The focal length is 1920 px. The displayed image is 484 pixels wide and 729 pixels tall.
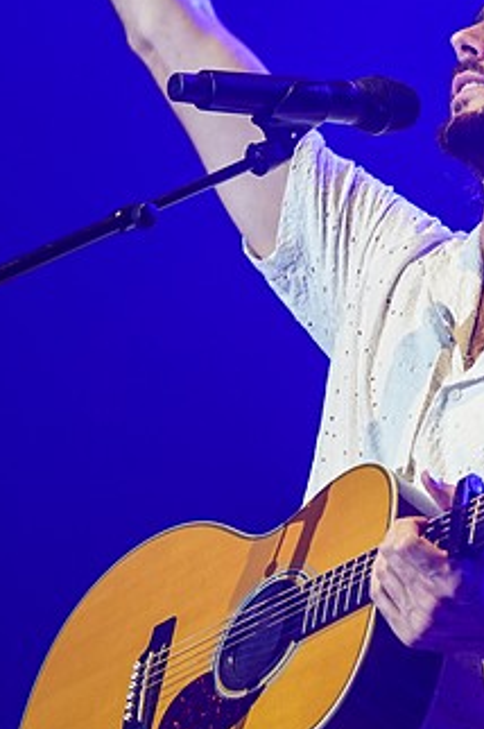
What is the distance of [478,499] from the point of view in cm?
244

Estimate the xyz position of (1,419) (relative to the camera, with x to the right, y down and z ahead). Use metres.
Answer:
(-0.64, 0.15, 5.18)

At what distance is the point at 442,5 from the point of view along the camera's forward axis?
532 centimetres

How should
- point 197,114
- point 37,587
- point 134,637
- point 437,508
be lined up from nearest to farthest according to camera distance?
point 437,508, point 134,637, point 197,114, point 37,587

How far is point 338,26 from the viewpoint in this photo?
5.27 m

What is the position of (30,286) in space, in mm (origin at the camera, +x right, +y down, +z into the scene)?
(-565, -208, 5199)

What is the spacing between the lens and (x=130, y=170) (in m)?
5.23

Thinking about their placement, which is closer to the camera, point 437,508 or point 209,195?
point 437,508

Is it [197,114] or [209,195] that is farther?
[209,195]

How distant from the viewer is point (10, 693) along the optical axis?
500cm

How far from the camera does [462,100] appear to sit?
332cm

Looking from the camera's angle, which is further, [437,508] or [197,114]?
[197,114]

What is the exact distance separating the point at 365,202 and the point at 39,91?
207cm

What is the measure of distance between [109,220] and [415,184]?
233cm

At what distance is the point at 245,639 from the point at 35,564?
243cm

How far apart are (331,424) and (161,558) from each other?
36 centimetres

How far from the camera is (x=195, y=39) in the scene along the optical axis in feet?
11.6

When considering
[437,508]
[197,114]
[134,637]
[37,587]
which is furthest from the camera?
[37,587]

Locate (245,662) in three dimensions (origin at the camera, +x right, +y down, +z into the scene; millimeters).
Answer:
(5, 422, 2721)

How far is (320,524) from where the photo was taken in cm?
274

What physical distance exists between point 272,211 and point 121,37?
193 cm

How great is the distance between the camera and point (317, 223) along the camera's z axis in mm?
3409

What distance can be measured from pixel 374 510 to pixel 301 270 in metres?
0.92
